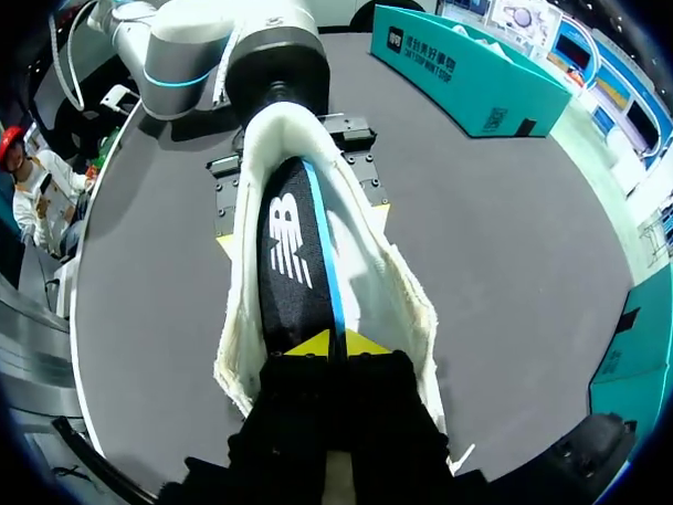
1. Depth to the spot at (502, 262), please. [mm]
Around 196 millimetres.
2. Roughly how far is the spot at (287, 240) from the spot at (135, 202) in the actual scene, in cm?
Around 27.4 centimetres.
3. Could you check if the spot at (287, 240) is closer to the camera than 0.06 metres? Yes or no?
No.
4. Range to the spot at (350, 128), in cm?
Around 15.4 centimetres.
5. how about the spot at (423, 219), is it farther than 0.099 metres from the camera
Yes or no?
Yes.
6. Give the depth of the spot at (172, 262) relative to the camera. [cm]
Around 19.2 centimetres.
